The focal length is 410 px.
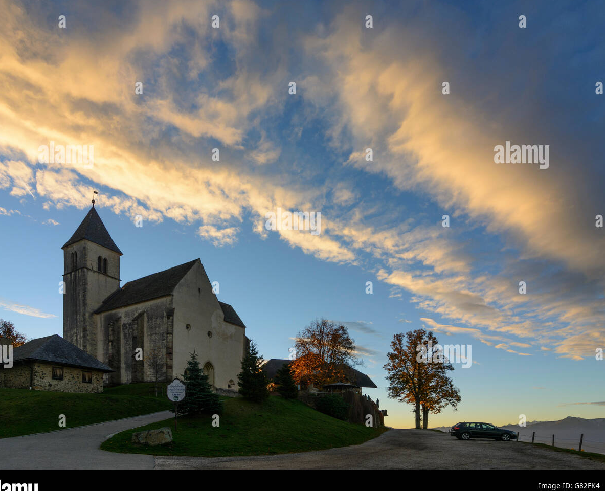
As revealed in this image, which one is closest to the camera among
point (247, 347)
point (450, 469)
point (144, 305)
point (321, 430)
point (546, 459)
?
point (450, 469)

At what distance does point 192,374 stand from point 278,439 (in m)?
6.80

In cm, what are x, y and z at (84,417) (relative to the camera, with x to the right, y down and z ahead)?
(-1436, 1130, 2689)

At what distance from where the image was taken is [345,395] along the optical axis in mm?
46039

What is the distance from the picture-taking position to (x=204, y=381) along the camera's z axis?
2622cm

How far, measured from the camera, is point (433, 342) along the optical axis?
57.1 meters

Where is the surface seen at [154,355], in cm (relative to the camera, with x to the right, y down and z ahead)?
(-1634, 1215, 4536)

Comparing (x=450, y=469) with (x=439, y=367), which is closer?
(x=450, y=469)

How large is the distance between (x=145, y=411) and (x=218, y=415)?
8.92m

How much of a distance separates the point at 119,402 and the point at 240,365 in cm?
2502

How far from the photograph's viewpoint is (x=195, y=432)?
2200 centimetres

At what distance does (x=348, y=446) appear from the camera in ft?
88.2

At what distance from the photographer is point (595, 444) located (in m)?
39.2

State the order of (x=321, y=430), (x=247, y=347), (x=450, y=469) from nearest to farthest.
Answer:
(x=450, y=469) < (x=321, y=430) < (x=247, y=347)

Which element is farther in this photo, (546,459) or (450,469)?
(546,459)

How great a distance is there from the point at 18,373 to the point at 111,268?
27.4 m

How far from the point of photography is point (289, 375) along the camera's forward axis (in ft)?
137

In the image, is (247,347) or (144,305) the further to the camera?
(247,347)

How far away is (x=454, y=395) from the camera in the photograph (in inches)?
2131

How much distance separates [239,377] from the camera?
108 ft

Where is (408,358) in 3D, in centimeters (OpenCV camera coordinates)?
(1430, 1532, 5645)

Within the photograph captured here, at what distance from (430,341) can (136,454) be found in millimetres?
47312

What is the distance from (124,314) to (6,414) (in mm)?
26530
